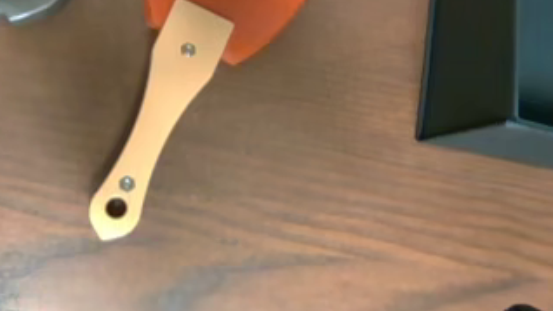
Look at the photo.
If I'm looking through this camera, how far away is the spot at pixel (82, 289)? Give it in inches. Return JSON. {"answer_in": 10.8}
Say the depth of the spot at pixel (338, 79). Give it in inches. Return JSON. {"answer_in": 12.8}
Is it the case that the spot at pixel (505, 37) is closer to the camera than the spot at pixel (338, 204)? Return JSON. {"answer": true}
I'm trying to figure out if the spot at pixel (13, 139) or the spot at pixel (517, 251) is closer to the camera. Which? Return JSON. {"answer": "spot at pixel (13, 139)"}
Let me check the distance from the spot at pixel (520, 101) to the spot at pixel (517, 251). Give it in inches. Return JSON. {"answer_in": 3.5}
